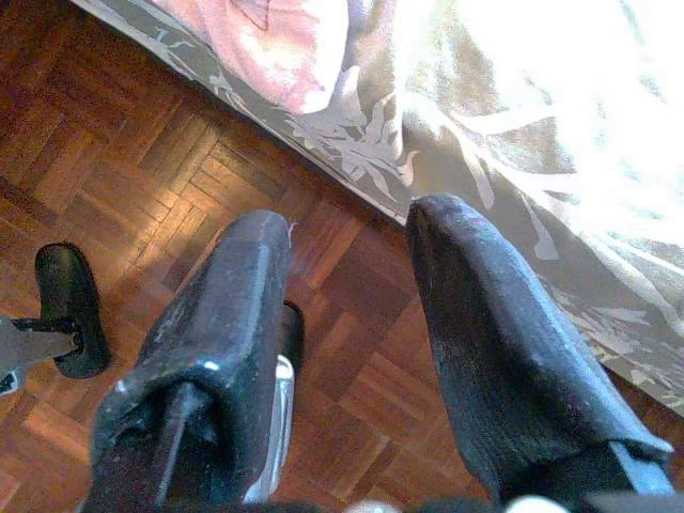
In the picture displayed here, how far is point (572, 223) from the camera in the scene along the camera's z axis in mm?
266

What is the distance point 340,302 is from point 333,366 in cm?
10.1

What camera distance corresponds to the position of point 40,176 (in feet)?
2.121

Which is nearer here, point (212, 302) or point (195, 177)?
point (212, 302)

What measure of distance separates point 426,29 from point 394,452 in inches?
24.95

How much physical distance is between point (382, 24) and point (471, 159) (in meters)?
0.096

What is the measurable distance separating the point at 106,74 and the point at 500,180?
0.622 m

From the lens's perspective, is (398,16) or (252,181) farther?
(252,181)

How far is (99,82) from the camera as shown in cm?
63.8

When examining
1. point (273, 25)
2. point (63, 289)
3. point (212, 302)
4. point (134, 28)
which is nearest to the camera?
point (212, 302)

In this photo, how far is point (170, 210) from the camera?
0.656m

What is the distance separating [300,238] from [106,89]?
365mm

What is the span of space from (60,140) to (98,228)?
141 millimetres

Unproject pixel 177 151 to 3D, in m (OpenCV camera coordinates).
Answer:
(-0.247, -0.152, 0.650)

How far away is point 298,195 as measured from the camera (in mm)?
658

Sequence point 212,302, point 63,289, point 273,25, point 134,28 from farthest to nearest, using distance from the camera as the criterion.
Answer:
point 63,289, point 134,28, point 273,25, point 212,302

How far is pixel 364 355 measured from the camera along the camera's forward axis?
0.681m

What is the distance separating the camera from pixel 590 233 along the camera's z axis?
26.7 cm

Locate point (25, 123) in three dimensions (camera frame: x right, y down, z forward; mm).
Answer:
(-471, -191, 639)

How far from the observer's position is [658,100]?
0.740 feet

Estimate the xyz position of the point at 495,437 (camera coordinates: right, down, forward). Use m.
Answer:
(0.023, 0.028, 0.065)

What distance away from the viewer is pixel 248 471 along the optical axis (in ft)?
0.224

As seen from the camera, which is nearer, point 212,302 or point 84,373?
point 212,302
